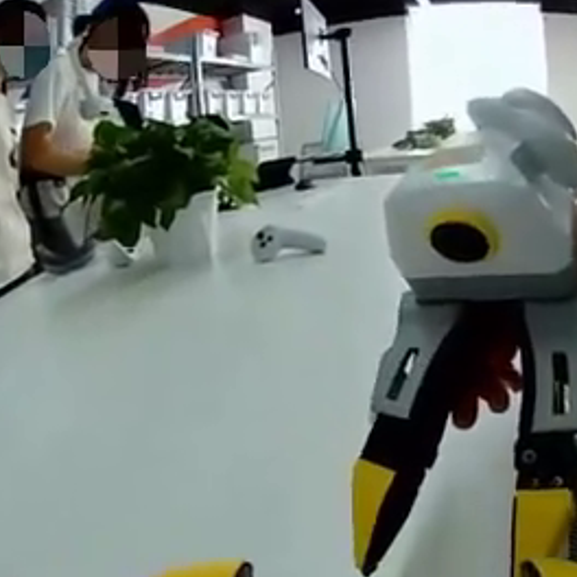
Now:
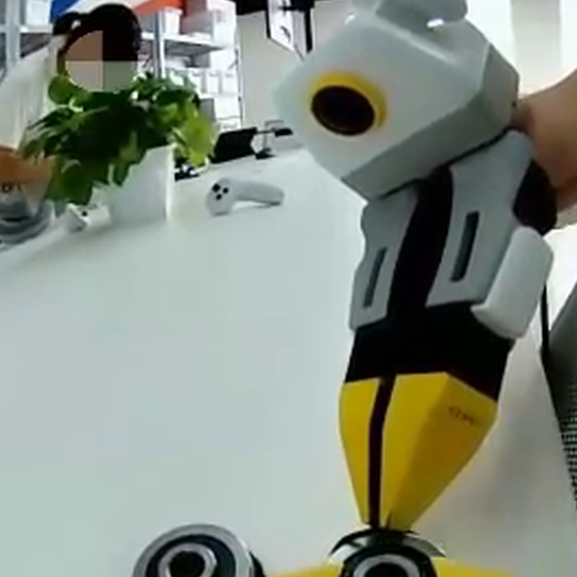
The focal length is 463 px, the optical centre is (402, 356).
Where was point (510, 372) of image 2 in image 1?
hidden
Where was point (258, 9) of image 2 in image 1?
[294, 31]
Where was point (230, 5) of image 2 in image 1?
[266, 26]
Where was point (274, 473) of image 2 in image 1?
[335, 544]
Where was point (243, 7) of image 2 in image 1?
[279, 28]
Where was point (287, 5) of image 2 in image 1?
[324, 34]
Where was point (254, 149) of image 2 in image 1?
[293, 179]
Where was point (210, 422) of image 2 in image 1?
[277, 495]
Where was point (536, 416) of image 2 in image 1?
hidden
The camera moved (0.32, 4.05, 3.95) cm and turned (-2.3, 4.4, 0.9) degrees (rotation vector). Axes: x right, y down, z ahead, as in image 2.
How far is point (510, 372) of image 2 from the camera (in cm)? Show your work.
Same point in image 1: hidden, so can't triangulate
Estimated depth ≈ 25.0 cm
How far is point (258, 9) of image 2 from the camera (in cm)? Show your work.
Same point in image 1: (294, 31)
Lens distortion: too large to triangulate
Estimated depth ≈ 441.4 cm
